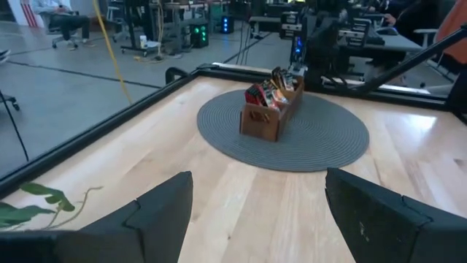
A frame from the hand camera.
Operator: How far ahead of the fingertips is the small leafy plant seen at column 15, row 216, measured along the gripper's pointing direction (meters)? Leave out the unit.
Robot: 0.058
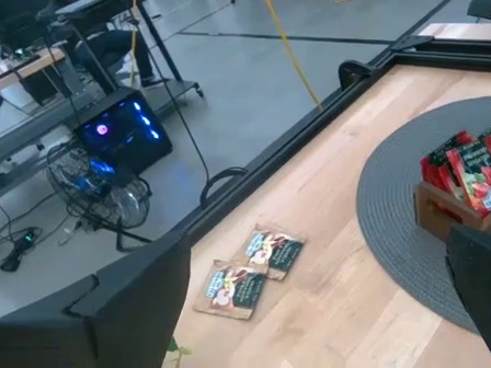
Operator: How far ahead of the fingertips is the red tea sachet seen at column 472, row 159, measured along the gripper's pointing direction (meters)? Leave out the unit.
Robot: 0.222
